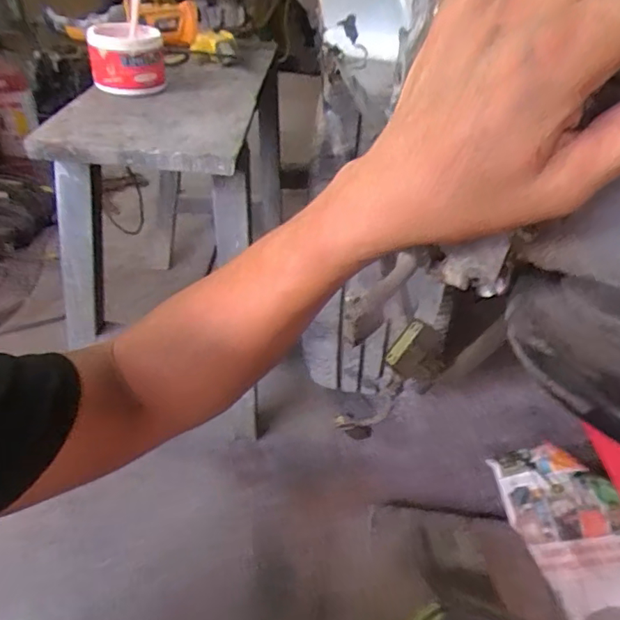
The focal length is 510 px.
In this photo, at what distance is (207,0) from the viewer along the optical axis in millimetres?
1025

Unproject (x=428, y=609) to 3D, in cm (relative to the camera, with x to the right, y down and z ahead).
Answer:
(13.9, 35.3, 60.3)

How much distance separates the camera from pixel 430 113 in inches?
7.83

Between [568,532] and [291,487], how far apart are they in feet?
1.56

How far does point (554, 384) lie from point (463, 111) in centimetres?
15.1

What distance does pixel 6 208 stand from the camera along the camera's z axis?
4.901ft

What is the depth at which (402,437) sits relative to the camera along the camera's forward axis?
3.560ft

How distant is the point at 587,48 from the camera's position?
16.1cm

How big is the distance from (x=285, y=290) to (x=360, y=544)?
29.15 inches

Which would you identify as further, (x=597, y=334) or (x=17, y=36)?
(x=17, y=36)

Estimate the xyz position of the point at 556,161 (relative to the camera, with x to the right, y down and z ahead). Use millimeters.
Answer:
(88, -53, 183)

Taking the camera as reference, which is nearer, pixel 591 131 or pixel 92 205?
pixel 591 131

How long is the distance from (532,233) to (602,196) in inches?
1.38

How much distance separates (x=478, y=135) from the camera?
0.18m

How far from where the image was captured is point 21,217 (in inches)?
58.93

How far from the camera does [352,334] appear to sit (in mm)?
534

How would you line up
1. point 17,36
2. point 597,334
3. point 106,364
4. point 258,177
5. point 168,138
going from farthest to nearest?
1. point 17,36
2. point 258,177
3. point 168,138
4. point 106,364
5. point 597,334

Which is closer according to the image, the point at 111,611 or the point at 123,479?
the point at 111,611

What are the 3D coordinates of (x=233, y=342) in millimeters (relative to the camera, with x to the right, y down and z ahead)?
(-44, 19, 295)

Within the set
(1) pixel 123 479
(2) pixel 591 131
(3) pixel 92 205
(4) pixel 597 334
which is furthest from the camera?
(1) pixel 123 479

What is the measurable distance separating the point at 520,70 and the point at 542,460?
2.846 ft

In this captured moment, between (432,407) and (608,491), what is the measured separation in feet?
1.19

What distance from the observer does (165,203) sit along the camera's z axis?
141.5 centimetres
